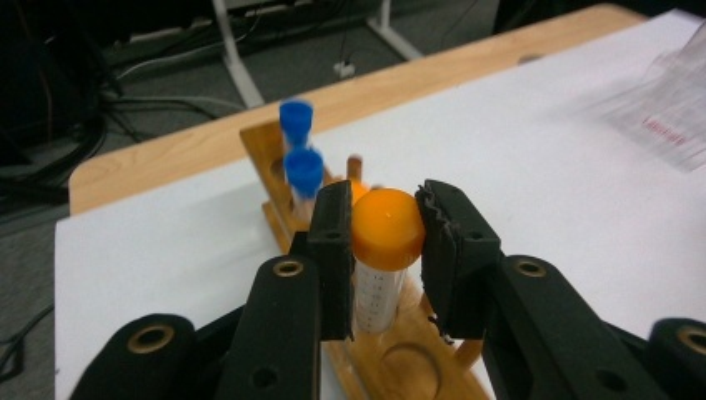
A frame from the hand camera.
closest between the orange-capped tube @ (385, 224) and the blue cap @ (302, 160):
the orange-capped tube
